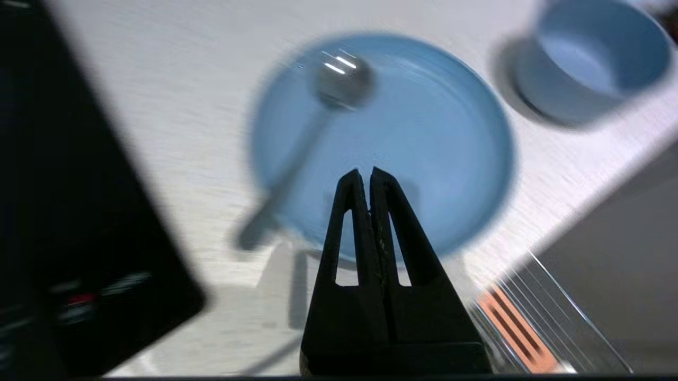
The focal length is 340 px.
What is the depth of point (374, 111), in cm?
27.7
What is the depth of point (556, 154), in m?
0.28
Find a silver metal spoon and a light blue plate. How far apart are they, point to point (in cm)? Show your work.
Silver metal spoon: pixel (345, 77), depth ≈ 28.5 cm
Light blue plate: pixel (429, 131), depth ≈ 26.8 cm
Difference across the image ≈ 8.2 cm
Depth difference = 28.5 - 26.8 = 1.7 cm
Total distance = √(difference across the image² + depth difference²) = √(8.2² + 1.7²) = 8.4 cm
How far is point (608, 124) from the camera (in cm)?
29.8
